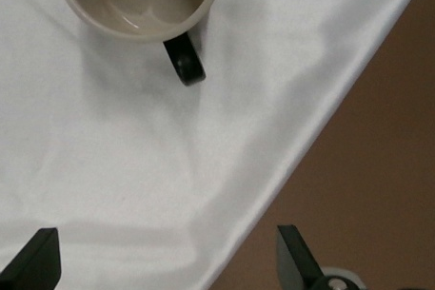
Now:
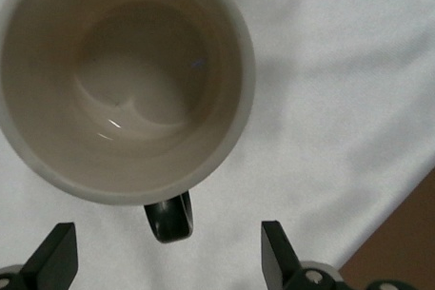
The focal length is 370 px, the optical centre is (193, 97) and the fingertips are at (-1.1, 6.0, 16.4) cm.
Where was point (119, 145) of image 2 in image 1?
[145, 35]
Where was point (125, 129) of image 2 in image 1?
[149, 30]
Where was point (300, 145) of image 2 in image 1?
[284, 26]
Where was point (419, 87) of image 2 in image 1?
out of view
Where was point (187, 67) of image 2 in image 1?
out of view
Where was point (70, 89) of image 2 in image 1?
[105, 5]
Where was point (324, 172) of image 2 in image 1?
[307, 43]
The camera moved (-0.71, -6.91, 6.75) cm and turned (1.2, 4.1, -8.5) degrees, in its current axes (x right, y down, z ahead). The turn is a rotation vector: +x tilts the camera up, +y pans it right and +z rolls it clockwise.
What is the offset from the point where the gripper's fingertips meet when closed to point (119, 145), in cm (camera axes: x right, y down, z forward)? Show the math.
Same point in image 1: (145, 35)
Lens distortion: small
Without the rotation = (145, 35) rotated by (-1.2, -4.1, 8.5) degrees = (127, 34)
Parallax in y = 34 - 145 = -111 px
Pixels from centre = 34 - 97 = -63 px
Depth = (focal length * move down - pixels from centre * move ahead) / parallax = (370 * (-6.91) - (-63) * 6.75) / (-111) = (-2556.7 - (-425.25)) / (-111) = -2131.45 / (-111) = 19.2 cm
Right of the camera = (x - centre x) * depth / focal length = (119 - 193) * 19.2 / 370 = -3.8 cm
Down from the camera = (y - centre y) * depth / focal length = (145 - 97) * 19.2 / 370 = 2.5 cm
Offset = (right, down, depth) - fingertips = (-3.8, 2.5, 19.2) - (-1.1, 6.0, 16.4) = (-2.7, -3.5, 2.8) cm
Would the fingertips close on that exact spot? no
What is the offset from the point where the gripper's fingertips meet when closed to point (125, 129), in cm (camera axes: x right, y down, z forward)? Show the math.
Same point in image 1: (149, 30)
Lens distortion: small
Without the rotation = (149, 30) rotated by (-1.2, -4.1, 8.5) degrees = (132, 30)
Parallax in y = 30 - 129 = -99 px
Pixels from centre = 30 - 97 = -67 px
Depth = (focal length * move down - pixels from centre * move ahead) / parallax = (370 * (-6.91) - (-67) * 6.75) / (-99) = (-2556.7 - (-452.25)) / (-99) = -2104.45 / (-99) = 21.3 cm
Right of the camera = (x - centre x) * depth / focal length = (125 - 193) * 21.3 / 370 = -3.9 cm
Down from the camera = (y - centre y) * depth / focal length = (129 - 97) * 21.3 / 370 = 1.8 cm
Offset = (right, down, depth) - fingertips = (-3.9, 1.8, 21.3) - (-1.1, 6.0, 16.4) = (-2.8, -4.2, 4.9) cm
Would the fingertips close on that exact spot? no
